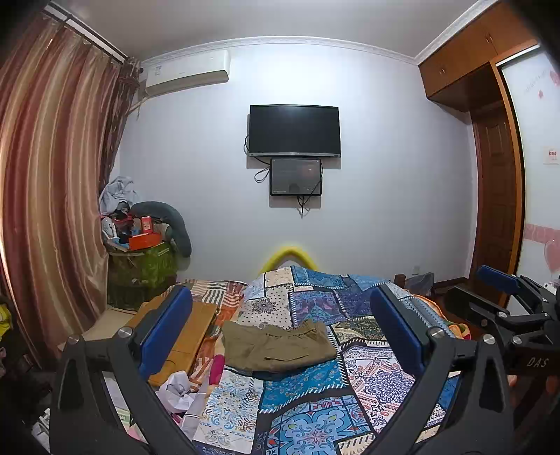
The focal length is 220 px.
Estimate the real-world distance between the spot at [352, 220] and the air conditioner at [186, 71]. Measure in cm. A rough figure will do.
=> Best guess: 198 centimetres.
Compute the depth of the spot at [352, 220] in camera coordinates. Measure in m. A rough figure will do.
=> The camera is 1.74 metres from the spot at [352, 220].
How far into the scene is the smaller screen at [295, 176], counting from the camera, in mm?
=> The camera is 1608 millimetres from the smaller screen at [295, 176].
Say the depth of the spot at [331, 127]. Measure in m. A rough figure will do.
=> I'd say 1.56 metres.
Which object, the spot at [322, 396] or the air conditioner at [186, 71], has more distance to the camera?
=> It would be the air conditioner at [186, 71].
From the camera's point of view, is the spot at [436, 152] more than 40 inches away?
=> Yes
